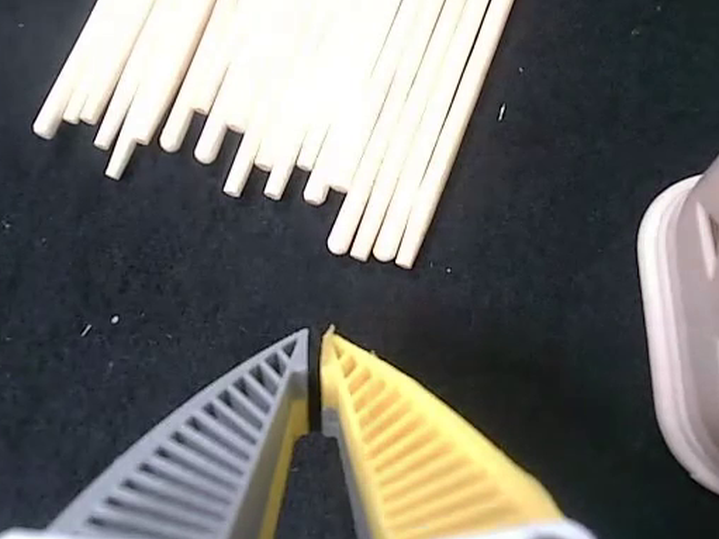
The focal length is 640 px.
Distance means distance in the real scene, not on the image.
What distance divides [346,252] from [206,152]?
0.047 meters

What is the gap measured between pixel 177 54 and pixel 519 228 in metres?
0.105

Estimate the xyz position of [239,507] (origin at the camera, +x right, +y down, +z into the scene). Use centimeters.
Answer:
(-1.6, 3.3, 8.9)

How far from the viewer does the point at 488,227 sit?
159 millimetres

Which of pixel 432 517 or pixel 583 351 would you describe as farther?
pixel 583 351

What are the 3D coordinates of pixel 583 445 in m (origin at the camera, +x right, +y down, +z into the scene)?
(0.050, 0.039, 0.145)

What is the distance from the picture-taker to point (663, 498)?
0.141 meters

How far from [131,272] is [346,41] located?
3.32 inches

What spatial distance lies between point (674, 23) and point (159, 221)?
14.4cm

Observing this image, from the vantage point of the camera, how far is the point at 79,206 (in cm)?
17.2

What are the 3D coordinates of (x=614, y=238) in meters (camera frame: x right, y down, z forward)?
(0.061, -0.007, 0.155)

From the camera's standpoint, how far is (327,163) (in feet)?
0.541

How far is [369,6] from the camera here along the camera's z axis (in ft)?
0.573

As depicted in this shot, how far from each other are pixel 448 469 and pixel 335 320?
65mm

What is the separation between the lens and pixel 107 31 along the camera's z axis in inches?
7.13

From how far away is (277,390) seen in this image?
117 millimetres

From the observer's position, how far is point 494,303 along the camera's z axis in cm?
15.4

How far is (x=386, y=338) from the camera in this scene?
15.5cm

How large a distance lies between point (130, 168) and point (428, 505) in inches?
4.91

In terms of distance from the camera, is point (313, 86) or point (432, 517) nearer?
point (432, 517)
